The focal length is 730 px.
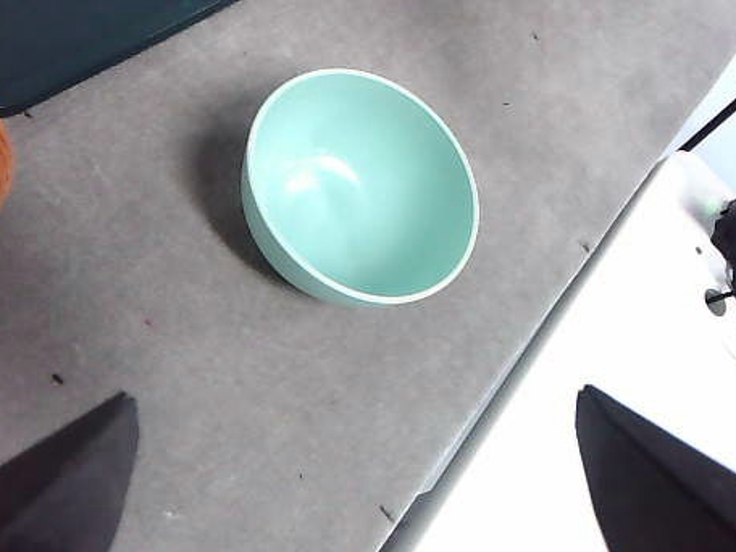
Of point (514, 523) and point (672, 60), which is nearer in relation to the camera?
point (514, 523)

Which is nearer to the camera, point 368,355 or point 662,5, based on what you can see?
point 368,355

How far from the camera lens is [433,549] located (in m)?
0.35

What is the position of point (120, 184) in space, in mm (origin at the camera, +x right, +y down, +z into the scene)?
(-116, -43, 341)

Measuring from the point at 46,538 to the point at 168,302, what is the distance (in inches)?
9.68

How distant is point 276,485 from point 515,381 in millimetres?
151

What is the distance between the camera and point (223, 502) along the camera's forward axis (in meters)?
0.32

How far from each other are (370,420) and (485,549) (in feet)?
0.28

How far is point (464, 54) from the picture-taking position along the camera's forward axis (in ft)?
1.58

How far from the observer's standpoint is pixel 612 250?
0.48m

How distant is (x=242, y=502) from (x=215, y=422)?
0.04 metres

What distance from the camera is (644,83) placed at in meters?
0.56

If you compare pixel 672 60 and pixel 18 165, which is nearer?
pixel 18 165

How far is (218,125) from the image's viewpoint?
37.7 cm

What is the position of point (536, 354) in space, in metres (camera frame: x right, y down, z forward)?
(0.097, 0.045, 0.426)

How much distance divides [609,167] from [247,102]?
0.26 m

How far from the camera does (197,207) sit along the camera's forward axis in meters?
0.36

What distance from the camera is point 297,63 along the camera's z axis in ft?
1.36

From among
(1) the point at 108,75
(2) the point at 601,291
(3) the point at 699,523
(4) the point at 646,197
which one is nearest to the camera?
(3) the point at 699,523

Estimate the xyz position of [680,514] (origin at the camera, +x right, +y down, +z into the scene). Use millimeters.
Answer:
(37, 28, 90)

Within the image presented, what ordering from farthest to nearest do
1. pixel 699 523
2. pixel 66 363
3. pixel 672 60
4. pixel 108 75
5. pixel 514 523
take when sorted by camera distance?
pixel 672 60
pixel 514 523
pixel 108 75
pixel 66 363
pixel 699 523

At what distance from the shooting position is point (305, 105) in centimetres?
35.9

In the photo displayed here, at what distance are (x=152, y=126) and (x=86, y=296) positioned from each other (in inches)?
3.68
